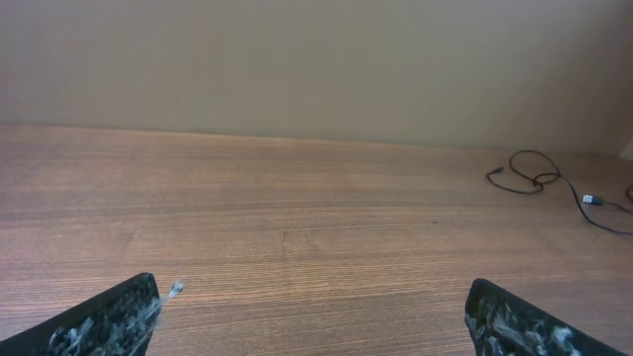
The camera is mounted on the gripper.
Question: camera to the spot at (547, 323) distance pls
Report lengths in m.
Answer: 0.066m

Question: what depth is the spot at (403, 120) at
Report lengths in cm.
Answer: 67.8cm

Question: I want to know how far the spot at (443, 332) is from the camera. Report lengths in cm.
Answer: 29.5cm

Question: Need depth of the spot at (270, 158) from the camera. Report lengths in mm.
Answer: 544mm

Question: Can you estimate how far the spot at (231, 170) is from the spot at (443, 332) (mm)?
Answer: 353mm

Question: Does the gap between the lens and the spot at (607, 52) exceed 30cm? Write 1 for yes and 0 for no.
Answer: 1

